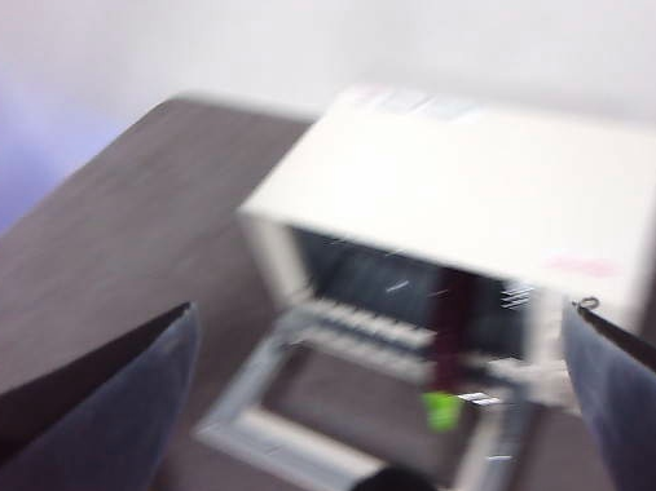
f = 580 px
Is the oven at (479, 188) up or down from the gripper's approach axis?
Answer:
Move the gripper down.
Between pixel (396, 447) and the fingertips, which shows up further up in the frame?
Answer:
In the frame, the fingertips appear further up.
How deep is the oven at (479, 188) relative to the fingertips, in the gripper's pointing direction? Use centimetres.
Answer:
Looks like 40.1 centimetres.
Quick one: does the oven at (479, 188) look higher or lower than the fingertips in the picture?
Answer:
The oven at (479, 188) is higher in the picture.
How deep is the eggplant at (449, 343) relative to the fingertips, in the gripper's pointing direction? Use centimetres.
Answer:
Looks like 34.7 centimetres.
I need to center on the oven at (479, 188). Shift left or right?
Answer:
The answer is right.
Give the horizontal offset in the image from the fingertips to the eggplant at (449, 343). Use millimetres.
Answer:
It comes to 58 millimetres to the right.
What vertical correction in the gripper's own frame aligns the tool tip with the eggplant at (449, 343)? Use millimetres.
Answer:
Move 240 millimetres down.
